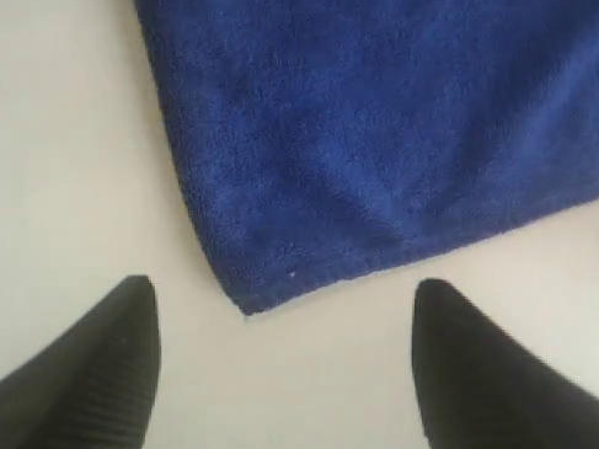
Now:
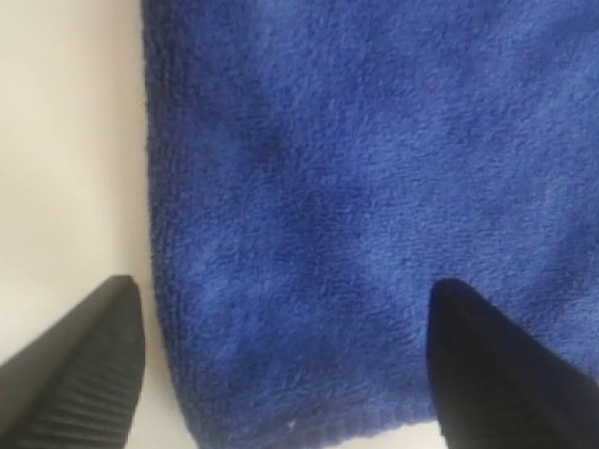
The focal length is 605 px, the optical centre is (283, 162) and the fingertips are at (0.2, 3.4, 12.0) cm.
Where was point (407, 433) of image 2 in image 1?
[378, 279]
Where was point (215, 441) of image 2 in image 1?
[242, 291]
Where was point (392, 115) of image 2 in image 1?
[320, 54]
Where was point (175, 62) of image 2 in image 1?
[165, 44]
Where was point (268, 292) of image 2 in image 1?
[261, 192]
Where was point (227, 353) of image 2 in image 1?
[240, 234]
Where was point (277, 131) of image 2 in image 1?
[242, 79]
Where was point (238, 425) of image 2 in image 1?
[255, 278]
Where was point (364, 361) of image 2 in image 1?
[337, 229]
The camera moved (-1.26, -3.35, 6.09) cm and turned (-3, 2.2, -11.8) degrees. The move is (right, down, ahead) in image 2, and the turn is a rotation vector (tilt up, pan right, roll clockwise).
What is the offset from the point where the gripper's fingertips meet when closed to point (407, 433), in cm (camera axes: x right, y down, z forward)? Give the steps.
Match in image 1: (378, 279)
Lens distortion: small
Corrected for the turn = (378, 279) rotated by (3, -2.2, 11.8) degrees = (331, 260)
Parallax in y = 260 − 433 = -173 px
Pixels from centre = 260 − 162 = 98 px
Depth = (focal length × move down − pixels from centre × move ahead) / parallax = (605 × (-3.35) − 98 × 6.09) / (-173) = (-2026.75 − 596.82) / (-173) = -2623.57 / (-173) = 15.2 cm
Right of the camera = (x − centre x) × depth / focal length = (407 − 283) × 15.2 / 605 = 3.1 cm
Down from the camera = (y − centre y) × depth / focal length = (433 − 162) × 15.2 / 605 = 6.8 cm
Offset = (right, down, depth) − fingertips = (3.1, 6.8, 15.2) − (0.2, 3.4, 12.0) = (2.9, 3.4, 3.2) cm
Between the fingers? no
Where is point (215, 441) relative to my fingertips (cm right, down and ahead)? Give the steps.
Match in image 1: (242, 291)
Lens distortion: small
Corrected for the turn = (242, 291) rotated by (3, -2.2, 11.8) degrees = (197, 246)
Parallax in y = 246 − 441 = -195 px
Pixels from centre = 246 − 162 = 84 px
Depth = (focal length × move down − pixels from centre × move ahead) / parallax = (605 × (-3.35) − 84 × 6.09) / (-195) = (-2026.75 − 511.56) / (-195) = -2538.31 / (-195) = 13.0 cm
Right of the camera = (x − centre x) × depth / focal length = (215 − 283) × 13.0 / 605 = -1.5 cm
Down from the camera = (y − centre y) × depth / focal length = (441 − 162) × 13.0 / 605 = 6.0 cm
Offset = (right, down, depth) − fingertips = (-1.5, 6.0, 13.0) − (0.2, 3.4, 12.0) = (-1.7, 2.6, 1.0) cm
Between the fingers? no
